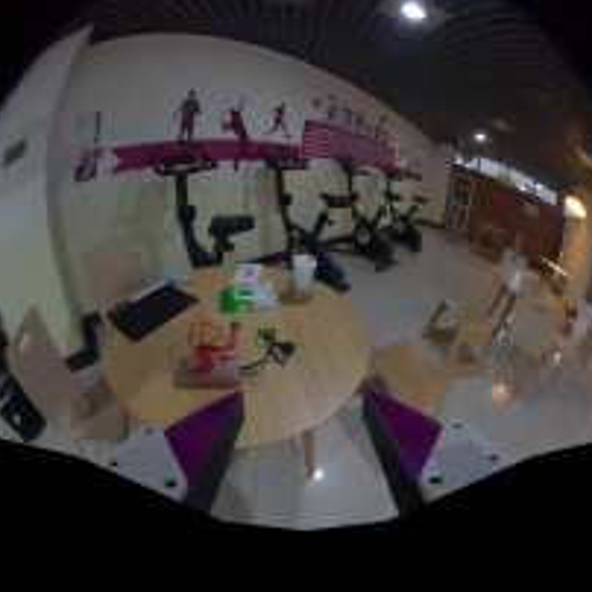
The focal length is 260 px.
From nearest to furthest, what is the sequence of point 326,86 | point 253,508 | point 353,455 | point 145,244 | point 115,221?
point 253,508
point 353,455
point 115,221
point 145,244
point 326,86

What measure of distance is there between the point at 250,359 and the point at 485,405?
183.5 centimetres

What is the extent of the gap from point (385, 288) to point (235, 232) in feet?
6.781

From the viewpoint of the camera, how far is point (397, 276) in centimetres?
326.5

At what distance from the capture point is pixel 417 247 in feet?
13.958

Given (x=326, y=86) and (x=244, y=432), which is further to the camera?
(x=326, y=86)

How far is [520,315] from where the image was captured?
1.254m

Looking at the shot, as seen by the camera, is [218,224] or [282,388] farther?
[218,224]

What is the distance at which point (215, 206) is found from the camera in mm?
2364

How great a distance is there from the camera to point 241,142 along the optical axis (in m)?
2.196

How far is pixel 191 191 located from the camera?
2104mm

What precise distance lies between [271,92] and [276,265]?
6.934 ft

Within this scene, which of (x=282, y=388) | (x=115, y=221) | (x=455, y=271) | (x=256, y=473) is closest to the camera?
(x=282, y=388)

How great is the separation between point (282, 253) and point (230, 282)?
91.03 inches

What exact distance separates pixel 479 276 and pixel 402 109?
3420 millimetres

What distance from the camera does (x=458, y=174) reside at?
571.7 centimetres

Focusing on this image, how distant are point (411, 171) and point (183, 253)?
17.915ft

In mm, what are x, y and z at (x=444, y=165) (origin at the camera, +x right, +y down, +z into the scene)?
(4203, -3769, 5731)

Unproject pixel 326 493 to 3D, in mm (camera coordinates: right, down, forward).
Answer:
(145, 996, 994)

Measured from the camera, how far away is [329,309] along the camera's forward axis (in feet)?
3.098

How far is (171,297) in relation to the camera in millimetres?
907

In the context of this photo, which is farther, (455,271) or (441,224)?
(441,224)

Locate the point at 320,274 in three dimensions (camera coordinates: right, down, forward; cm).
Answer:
(25.0, -22.3, 257.3)
